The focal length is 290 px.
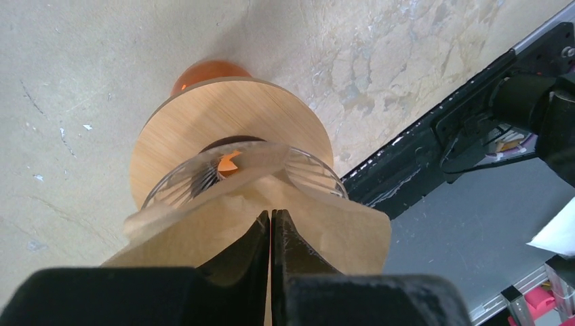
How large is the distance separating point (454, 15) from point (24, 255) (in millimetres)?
530

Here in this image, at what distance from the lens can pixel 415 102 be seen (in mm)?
352

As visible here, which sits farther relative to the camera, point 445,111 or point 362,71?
point 445,111

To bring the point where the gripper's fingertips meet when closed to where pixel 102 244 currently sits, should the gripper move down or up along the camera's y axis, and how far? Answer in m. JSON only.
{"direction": "down", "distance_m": 0.065}

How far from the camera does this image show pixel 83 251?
326mm

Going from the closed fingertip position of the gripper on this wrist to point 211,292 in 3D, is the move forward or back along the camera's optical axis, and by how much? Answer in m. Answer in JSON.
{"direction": "back", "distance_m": 0.107}

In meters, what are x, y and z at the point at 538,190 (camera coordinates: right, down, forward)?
(0.419, 0.042, 0.489)

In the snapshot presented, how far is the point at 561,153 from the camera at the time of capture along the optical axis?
0.917 ft

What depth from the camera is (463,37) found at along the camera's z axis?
32.7 cm

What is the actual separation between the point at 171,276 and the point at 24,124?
316 mm

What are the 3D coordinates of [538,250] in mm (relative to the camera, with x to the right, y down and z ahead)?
(499, 172, 582)

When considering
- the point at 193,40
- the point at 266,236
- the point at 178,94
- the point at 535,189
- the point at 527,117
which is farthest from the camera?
the point at 535,189

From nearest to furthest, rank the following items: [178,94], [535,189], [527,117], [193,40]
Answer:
[178,94], [193,40], [527,117], [535,189]

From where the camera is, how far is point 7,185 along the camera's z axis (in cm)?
27.3

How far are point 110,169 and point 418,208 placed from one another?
40.0cm

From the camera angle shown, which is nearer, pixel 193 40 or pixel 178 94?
pixel 178 94

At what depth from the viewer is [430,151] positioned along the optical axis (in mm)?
386

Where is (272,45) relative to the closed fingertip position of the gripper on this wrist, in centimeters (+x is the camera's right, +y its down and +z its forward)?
(-1.0, -13.9, 12.9)

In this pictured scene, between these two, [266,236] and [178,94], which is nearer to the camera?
[266,236]

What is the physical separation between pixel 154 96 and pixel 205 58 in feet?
0.20

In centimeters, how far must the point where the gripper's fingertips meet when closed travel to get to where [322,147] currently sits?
5.4

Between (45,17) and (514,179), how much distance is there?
609 millimetres

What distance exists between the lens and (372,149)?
367 mm

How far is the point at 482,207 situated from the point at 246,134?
46.2 centimetres

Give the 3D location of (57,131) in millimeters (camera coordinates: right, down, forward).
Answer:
(-213, -31, 262)

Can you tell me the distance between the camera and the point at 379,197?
1.310 ft

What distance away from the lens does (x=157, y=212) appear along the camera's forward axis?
13.5cm
